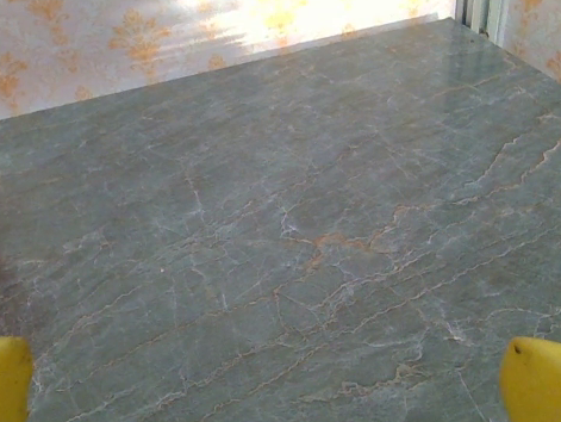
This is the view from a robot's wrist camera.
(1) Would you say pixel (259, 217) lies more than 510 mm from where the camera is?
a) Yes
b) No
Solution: b
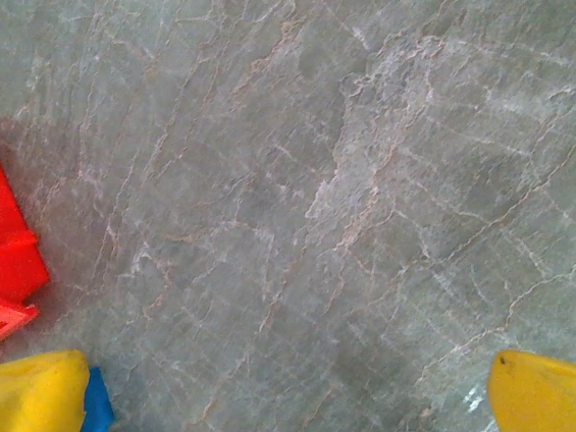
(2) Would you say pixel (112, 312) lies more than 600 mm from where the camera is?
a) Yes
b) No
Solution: b
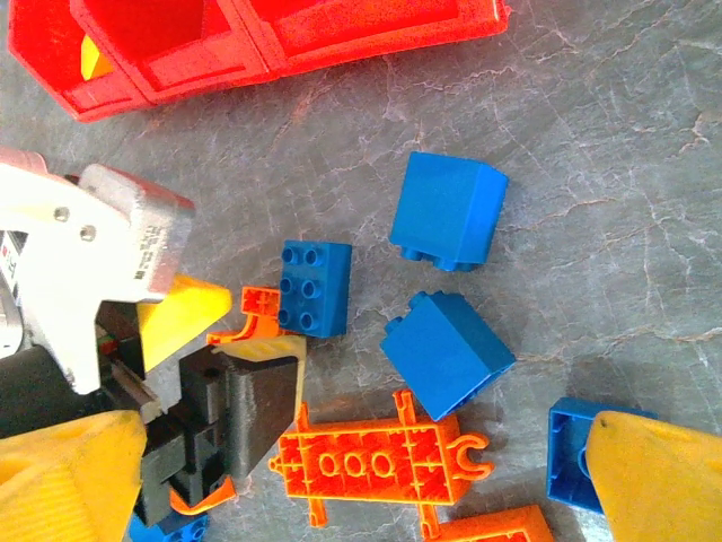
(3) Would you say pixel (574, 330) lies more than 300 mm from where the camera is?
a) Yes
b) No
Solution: b
